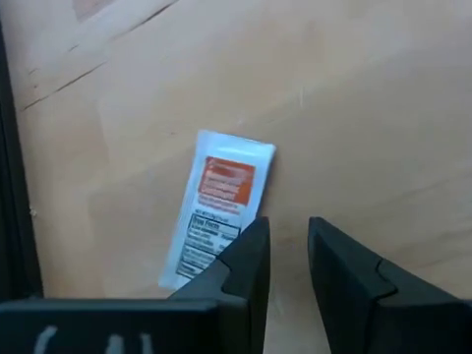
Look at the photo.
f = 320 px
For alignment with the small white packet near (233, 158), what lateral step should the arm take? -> Left by 2.0 cm.
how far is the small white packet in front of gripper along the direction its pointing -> 0.8 cm.
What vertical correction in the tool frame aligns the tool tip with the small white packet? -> Up by 2.5 cm.
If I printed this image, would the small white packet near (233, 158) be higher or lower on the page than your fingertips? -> Higher.
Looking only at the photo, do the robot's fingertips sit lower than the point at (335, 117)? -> Yes.
